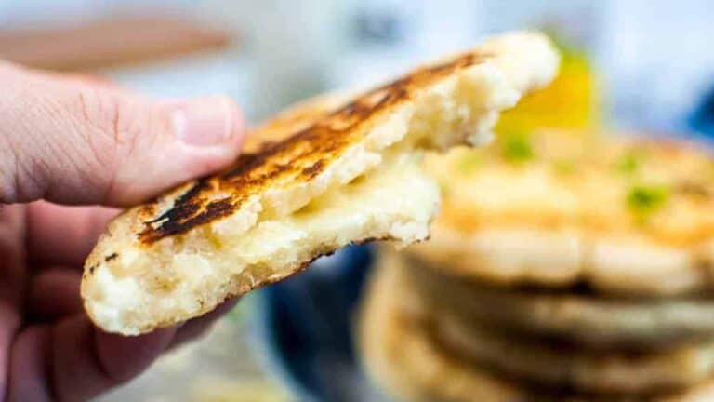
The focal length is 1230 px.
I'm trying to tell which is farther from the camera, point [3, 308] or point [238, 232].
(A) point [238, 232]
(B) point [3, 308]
B
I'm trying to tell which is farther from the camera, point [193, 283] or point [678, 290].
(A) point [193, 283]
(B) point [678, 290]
B
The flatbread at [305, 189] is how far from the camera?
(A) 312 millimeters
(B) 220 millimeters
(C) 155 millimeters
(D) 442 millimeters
B
